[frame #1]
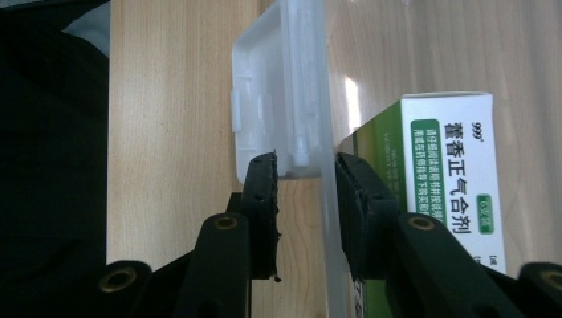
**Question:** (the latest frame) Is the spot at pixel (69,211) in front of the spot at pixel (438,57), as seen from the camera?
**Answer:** Nope.

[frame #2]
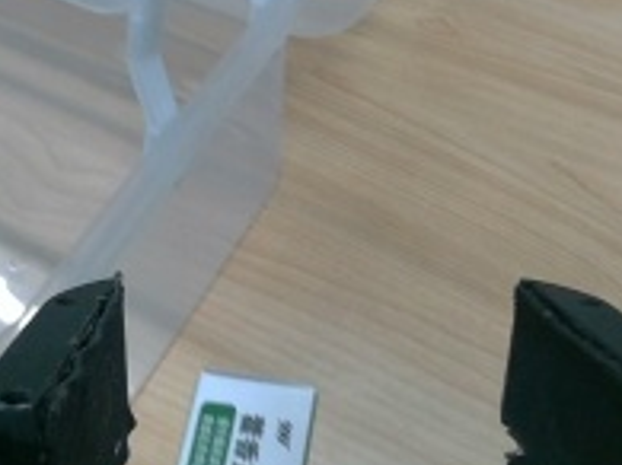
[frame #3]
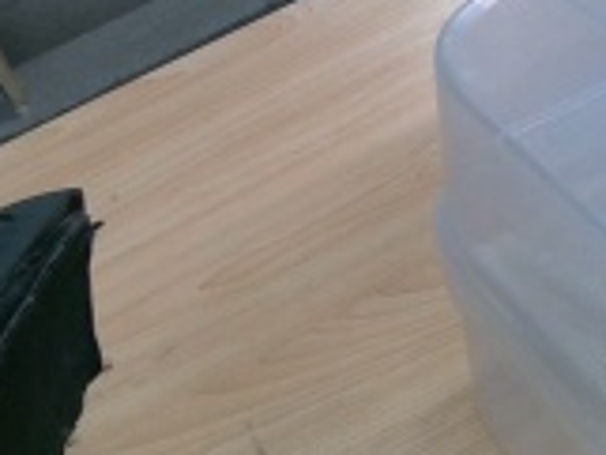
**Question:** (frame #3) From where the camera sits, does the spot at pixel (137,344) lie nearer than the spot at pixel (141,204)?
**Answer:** Yep.

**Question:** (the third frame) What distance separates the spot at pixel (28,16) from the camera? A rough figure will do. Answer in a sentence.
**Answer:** Its depth is about 174 cm.

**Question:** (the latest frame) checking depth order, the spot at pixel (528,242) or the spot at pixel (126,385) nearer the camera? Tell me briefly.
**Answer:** Should be the spot at pixel (528,242).

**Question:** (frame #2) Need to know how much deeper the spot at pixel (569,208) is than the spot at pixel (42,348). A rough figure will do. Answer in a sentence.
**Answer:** My estimate is 22 cm.

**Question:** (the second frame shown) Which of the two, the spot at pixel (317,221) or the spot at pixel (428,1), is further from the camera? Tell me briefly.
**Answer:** Probably the spot at pixel (428,1).

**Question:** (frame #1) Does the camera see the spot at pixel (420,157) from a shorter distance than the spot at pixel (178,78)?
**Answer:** Yep.

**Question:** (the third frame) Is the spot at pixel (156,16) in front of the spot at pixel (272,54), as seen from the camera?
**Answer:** Nope.

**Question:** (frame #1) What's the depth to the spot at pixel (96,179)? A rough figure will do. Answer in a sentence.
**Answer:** The depth is 22 cm.

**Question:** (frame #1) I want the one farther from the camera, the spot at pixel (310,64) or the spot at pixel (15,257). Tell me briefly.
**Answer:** the spot at pixel (15,257)

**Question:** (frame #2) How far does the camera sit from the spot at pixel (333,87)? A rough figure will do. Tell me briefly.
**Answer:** 33 cm or so.

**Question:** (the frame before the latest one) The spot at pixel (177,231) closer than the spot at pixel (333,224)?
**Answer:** Yep.

